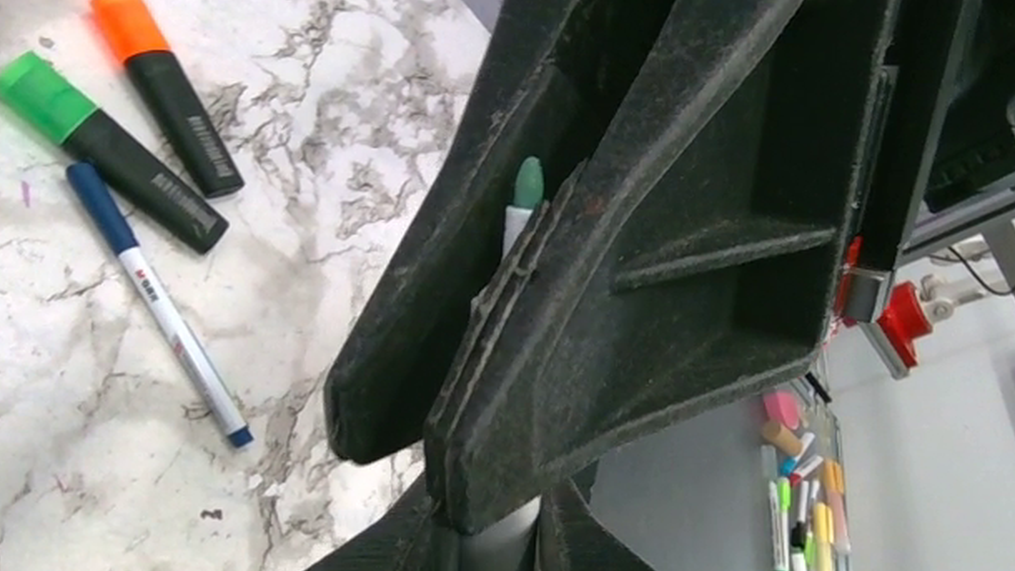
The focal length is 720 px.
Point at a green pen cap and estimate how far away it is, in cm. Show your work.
Position in the image: (32, 85)
Opposite edges: (23, 119), (60, 76)
Size in pixels = √((60 − 23)² + (119 − 76)²) = 57 px
Real size ≈ 2.4 cm
Distance = focal length × real size / size in pixels = 720 × 2.4 / 57 = 30.3 cm
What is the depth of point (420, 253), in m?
0.091
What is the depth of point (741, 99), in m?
0.112
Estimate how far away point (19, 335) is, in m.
0.280
